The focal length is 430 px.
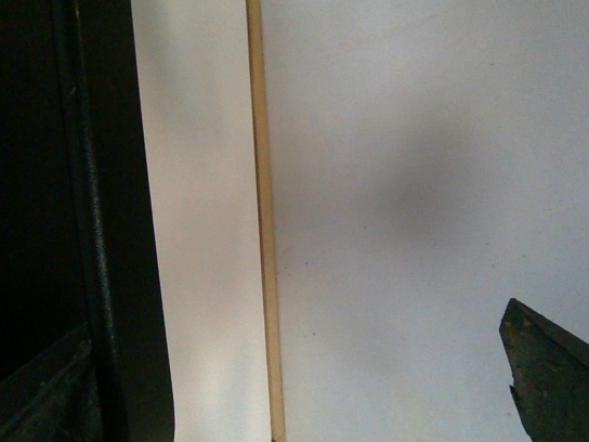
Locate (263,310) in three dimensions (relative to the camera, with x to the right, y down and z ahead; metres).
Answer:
(-0.017, 0.049, 0.235)

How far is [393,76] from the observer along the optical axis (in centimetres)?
20.5

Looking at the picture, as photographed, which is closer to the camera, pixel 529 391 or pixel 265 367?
pixel 529 391

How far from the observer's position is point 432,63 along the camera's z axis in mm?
197

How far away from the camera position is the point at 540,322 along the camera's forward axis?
0.089 m

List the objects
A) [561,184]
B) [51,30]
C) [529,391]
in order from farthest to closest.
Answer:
[561,184], [529,391], [51,30]

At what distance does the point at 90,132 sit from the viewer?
0.072 m

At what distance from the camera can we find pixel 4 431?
0.061 m

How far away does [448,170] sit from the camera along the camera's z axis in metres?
0.199

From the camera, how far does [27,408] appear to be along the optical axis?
65 mm

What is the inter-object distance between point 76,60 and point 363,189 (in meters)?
0.164

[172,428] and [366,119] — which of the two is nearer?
[172,428]

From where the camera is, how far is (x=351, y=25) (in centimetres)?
21.1

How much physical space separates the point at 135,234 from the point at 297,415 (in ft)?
0.682

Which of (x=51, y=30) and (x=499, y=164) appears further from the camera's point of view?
(x=499, y=164)

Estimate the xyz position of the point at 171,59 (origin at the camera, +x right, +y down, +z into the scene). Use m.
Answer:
(-0.049, -0.064, 0.170)

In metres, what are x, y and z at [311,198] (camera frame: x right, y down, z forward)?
(0.009, -0.012, 0.232)

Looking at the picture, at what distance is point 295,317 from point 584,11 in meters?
0.190

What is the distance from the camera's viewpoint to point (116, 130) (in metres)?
0.077

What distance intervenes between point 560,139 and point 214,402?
18.6 centimetres

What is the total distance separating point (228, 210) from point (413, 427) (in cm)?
14.5

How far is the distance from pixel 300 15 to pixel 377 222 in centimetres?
11.3

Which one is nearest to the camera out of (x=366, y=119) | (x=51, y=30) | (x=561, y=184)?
(x=51, y=30)
